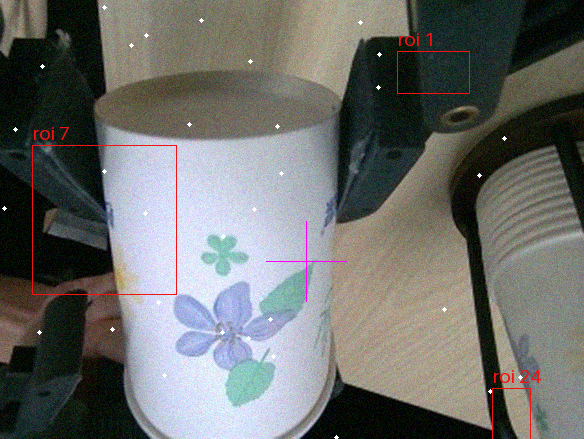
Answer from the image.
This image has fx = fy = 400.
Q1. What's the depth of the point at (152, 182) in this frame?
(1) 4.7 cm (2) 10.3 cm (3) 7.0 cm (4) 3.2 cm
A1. (3)

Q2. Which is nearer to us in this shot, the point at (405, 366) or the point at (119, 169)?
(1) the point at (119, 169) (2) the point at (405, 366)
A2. (1)

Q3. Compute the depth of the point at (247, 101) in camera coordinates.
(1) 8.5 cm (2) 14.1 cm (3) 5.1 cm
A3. (1)

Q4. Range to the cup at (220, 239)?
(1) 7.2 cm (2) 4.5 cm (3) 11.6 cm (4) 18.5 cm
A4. (1)

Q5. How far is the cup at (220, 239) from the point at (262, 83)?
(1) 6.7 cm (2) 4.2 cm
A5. (2)

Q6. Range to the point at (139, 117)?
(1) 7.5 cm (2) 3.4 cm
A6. (1)

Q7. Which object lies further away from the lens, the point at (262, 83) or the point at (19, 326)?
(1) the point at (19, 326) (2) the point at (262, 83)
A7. (1)

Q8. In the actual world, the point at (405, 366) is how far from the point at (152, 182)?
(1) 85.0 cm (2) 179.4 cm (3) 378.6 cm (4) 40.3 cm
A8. (4)

